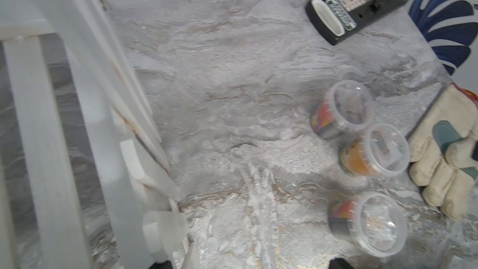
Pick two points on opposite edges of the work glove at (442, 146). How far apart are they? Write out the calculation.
Real size: about 12.2 cm
Opposite edges: (411, 134), (473, 159)
Apparent size = sqrt((473 - 411)^2 + (159 - 134)^2) = 67 px
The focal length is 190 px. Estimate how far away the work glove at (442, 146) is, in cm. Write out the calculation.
Depth = focal length * real size / apparent size = 190 * 12.2 / 67 = 34.6 cm
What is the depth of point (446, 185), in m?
0.33
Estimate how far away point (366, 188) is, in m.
0.31
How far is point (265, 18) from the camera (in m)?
0.35
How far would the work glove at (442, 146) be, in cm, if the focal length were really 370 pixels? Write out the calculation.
Depth = focal length * real size / apparent size = 370 * 12.2 / 67 = 67.4 cm
